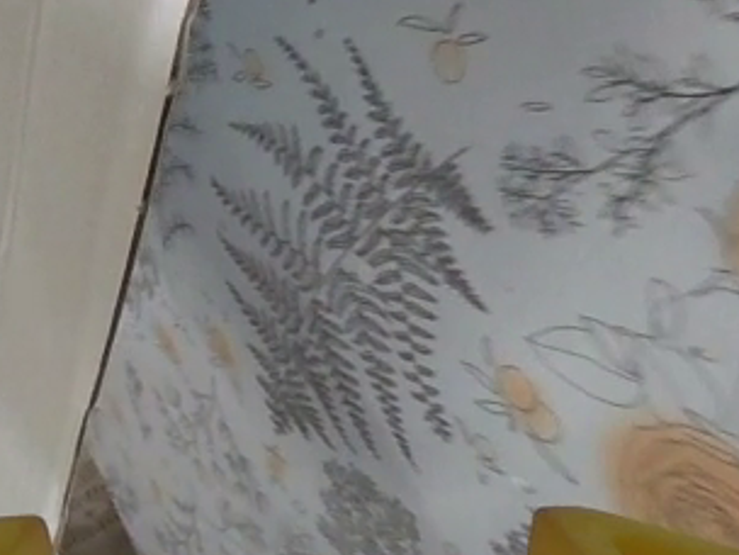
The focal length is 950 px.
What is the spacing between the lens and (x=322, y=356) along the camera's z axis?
0.263 m

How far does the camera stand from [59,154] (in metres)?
0.116

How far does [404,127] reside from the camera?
0.189 meters

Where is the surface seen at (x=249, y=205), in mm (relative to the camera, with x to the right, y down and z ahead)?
(-34, -20, 263)

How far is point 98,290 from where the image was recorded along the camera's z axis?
0.116 m

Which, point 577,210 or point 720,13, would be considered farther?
point 577,210

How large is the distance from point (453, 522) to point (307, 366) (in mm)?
61

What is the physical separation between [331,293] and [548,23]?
11.2 centimetres

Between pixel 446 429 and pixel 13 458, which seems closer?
pixel 13 458

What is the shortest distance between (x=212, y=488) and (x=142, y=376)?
63 mm

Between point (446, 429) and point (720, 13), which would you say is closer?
point (720, 13)

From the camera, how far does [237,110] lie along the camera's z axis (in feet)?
0.807

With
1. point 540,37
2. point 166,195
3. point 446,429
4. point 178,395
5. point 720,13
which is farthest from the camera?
point 178,395

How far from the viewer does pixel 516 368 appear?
19.2 cm

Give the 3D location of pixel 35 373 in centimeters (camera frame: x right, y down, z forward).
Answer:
(-5.0, 1.4, 13.9)

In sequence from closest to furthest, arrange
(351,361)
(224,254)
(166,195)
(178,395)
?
(351,361)
(224,254)
(166,195)
(178,395)

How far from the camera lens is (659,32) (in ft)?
0.434

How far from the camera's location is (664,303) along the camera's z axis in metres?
0.153

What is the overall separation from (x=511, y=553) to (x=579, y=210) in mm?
96

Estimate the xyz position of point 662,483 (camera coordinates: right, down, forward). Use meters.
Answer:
(0.050, 0.035, 0.171)

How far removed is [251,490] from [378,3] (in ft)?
0.748

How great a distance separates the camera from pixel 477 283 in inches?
7.52
